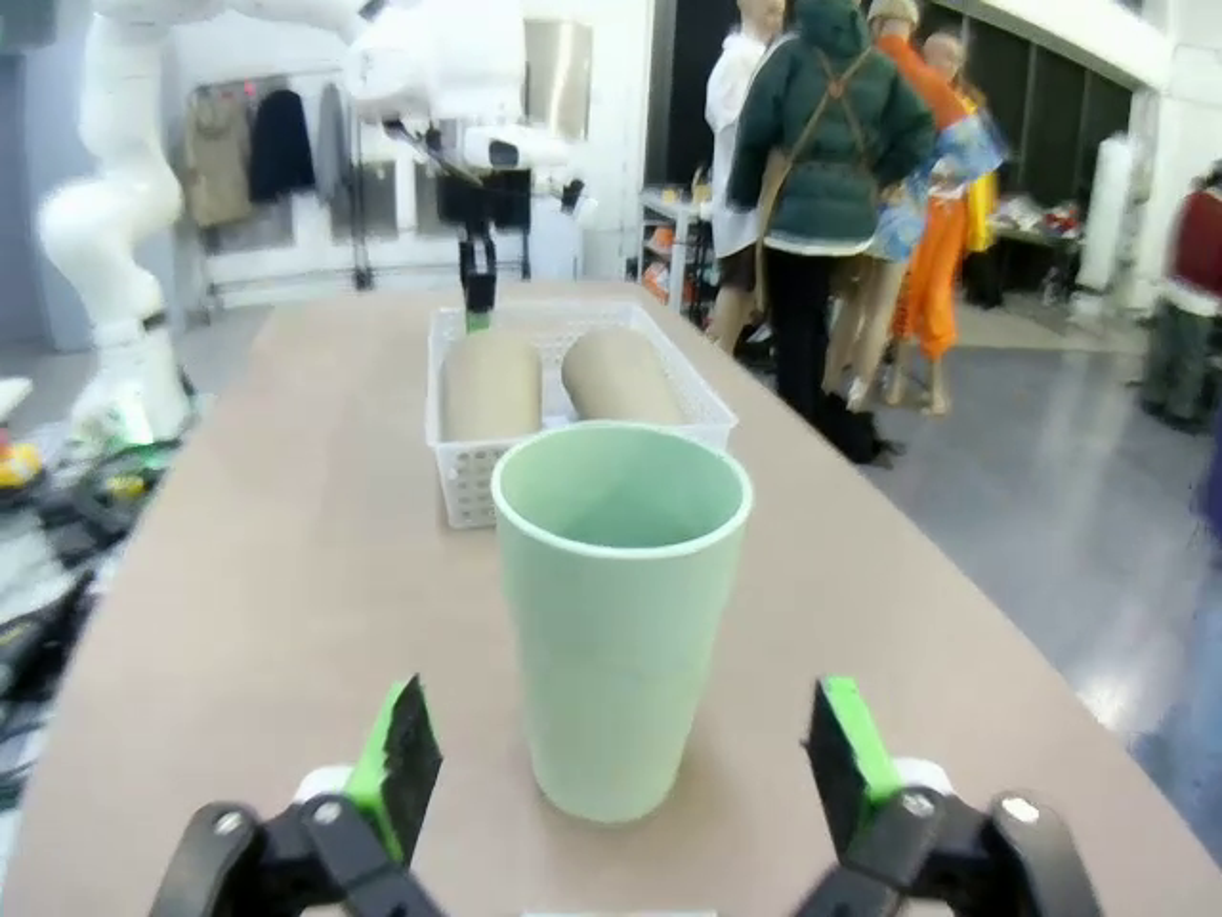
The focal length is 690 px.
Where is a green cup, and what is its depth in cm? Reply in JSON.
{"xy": [621, 612], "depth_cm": 20.8}
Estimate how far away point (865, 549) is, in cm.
47.9
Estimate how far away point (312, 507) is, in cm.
49.2
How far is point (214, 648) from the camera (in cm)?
35.6
